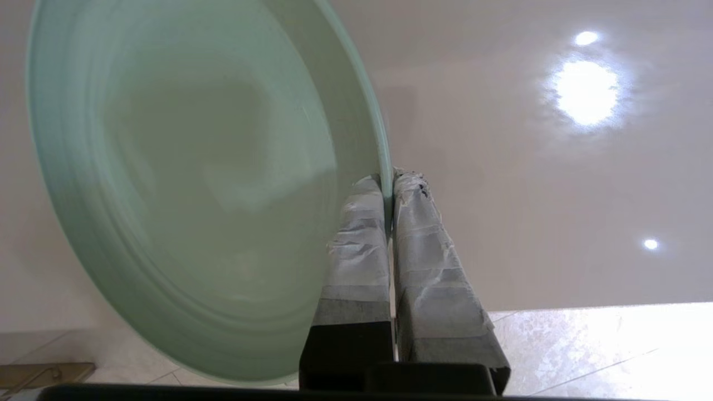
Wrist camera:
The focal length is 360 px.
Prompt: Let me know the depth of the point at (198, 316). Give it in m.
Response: Approximately 0.209 meters.

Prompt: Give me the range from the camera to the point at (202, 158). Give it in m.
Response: The depth is 0.201 meters.

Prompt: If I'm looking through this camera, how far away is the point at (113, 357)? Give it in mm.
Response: The point at (113, 357) sits about 1366 millimeters away.

